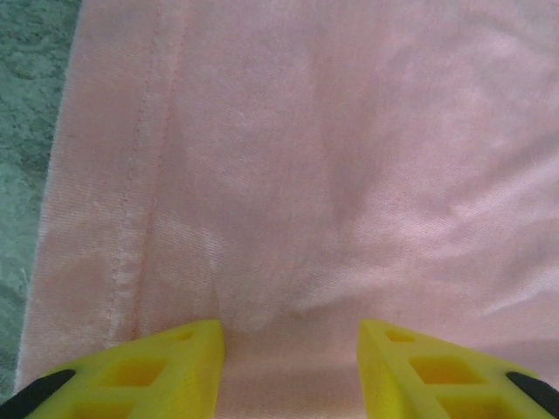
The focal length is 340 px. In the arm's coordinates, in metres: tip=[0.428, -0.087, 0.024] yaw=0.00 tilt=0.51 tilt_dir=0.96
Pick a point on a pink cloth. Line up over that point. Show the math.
Pink cloth: at (290, 170)
Going straight down, the gripper lands at: (281, 330)
Gap right in the picture ≈ 0.002 m
Gap up in the picture ≈ 0.046 m
Picture right, in the arm's axes = (cos(yaw), sin(yaw)) = (cos(0.00), sin(0.00)) = (1.000, 0.000)
Picture up, in the arm's axes = (-sin(yaw), cos(yaw)) = (0.000, 1.000)
Move = gap right × picture right + gap up × picture up = 0.002 × (1.000, 0.000) + 0.046 × (0.000, 1.000) = (0.002, 0.046) m
Goal = tip + move = (0.428, -0.087) + (0.002, 0.046) = (0.430, -0.041) m
Length of the move = √(0.002² + 0.046²) = 0.046 m
Lined up already (within 0.02 m)? 0.046 ≥ 0.02, so no
